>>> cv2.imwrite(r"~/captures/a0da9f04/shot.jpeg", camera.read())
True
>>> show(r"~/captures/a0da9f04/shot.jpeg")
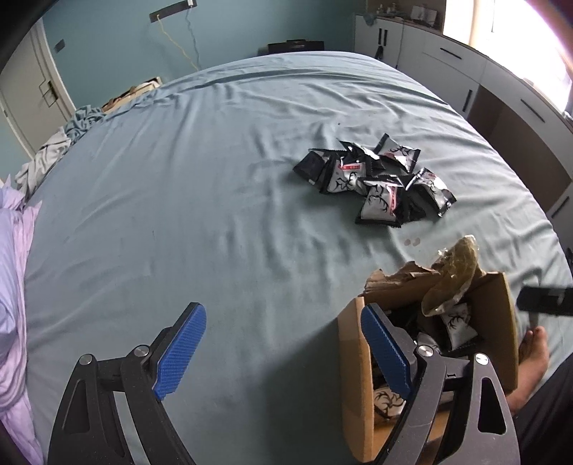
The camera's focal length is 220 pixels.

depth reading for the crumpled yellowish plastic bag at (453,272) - 5.5 in
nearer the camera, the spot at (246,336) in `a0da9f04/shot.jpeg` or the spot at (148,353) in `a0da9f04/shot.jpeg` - the spot at (148,353) in `a0da9f04/shot.jpeg`
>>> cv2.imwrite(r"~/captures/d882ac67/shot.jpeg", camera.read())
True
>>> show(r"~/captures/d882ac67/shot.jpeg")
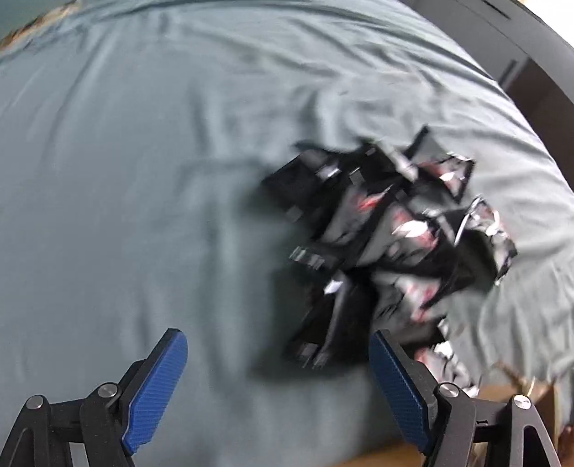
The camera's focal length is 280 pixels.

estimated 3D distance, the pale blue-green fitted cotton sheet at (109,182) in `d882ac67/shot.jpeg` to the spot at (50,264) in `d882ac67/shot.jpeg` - 3.2 in
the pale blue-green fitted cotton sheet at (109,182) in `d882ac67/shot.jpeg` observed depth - 7.6 in
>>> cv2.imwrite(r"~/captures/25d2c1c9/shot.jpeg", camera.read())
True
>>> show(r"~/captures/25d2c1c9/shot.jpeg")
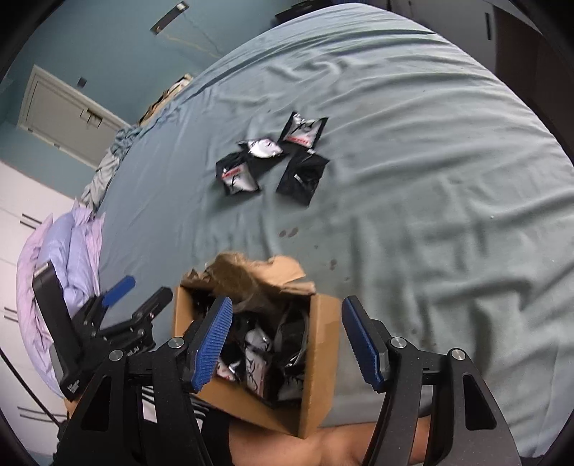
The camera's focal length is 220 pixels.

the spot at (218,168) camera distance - 13.3 in
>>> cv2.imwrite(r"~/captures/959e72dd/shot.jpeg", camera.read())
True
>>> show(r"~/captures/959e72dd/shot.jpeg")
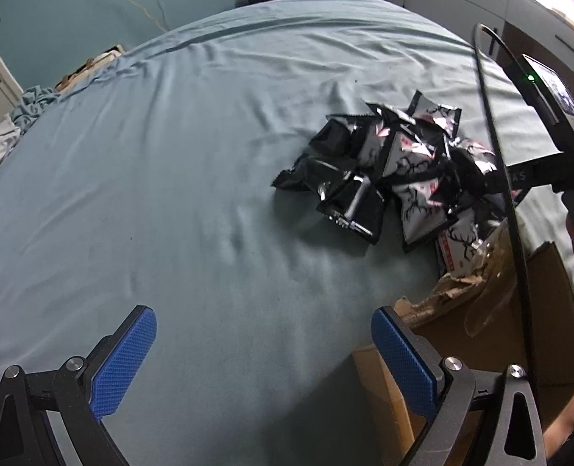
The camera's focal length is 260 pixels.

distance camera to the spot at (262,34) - 18.2 in
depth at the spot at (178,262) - 8.8 in
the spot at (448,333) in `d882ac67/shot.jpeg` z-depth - 7.2 in
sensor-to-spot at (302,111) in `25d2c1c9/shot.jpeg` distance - 12.6 in
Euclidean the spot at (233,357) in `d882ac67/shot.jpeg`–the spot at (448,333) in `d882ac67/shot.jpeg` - 6.3 in
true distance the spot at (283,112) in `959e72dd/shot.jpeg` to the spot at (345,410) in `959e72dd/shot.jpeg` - 12.6 in
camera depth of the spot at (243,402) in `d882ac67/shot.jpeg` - 5.7 in
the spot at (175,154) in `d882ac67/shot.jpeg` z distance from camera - 8.4 in
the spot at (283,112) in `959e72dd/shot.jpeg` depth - 12.0 in
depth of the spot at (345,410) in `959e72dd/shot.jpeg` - 6.2 in
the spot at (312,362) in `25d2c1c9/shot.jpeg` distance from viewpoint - 5.7 in
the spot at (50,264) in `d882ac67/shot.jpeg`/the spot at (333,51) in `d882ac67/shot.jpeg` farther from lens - the spot at (333,51) in `d882ac67/shot.jpeg`
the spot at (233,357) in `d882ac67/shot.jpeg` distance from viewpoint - 6.1 in
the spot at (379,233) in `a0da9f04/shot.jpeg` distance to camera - 9.9 in
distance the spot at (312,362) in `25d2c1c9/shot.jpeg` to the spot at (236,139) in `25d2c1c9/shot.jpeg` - 15.3 in
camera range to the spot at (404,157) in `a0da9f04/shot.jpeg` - 11.4 in
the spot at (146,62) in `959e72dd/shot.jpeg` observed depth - 19.2 in
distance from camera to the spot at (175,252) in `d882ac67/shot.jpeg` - 7.0 in
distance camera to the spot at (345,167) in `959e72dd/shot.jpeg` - 8.7 in
